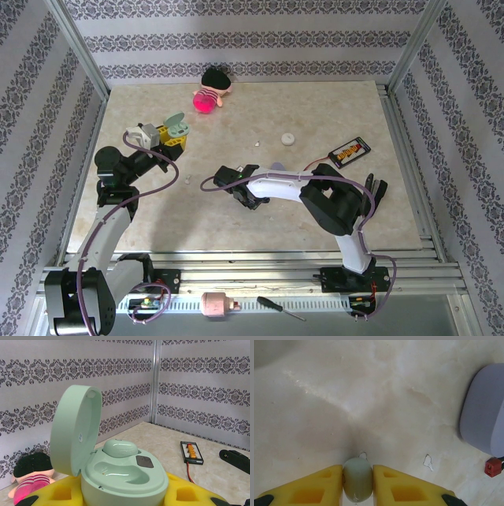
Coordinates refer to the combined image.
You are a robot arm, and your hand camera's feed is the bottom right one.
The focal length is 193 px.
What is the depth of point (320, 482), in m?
0.072
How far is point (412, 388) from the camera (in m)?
0.104
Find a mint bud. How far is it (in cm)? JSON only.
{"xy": [357, 482], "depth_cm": 8.4}
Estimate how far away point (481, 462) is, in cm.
16.3
